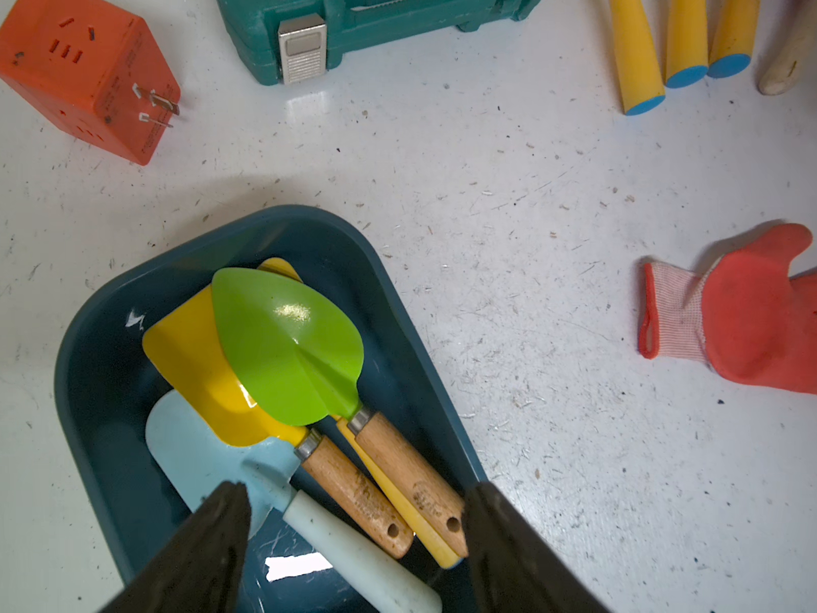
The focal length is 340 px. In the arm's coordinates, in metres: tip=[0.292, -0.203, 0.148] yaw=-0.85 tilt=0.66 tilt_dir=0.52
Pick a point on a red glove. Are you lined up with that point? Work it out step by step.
Red glove: at (738, 317)
Where the gripper would land if lowered straight down: (328, 423)
Error right in the picture: about 0.315 m
Error up in the picture: about 0.067 m
Picture right, in the arm's axes = (cos(yaw), sin(yaw)) = (cos(-0.85), sin(-0.85)) = (0.660, -0.751)
Picture up, in the arm's axes = (-sin(yaw), cos(yaw)) = (0.751, 0.660)
Move = error right * picture right + error up * picture up = 0.315 * (0.660, -0.751) + 0.067 * (0.751, 0.660) = (0.258, -0.192) m
New position = tip + move = (0.292, -0.203) + (0.258, -0.192) = (0.550, -0.395) m
Distance to move = sqrt(0.258^2 + (-0.192)^2) = 0.322 m
Lined up (within 0.02 m)? 0.322 >= 0.02, so no
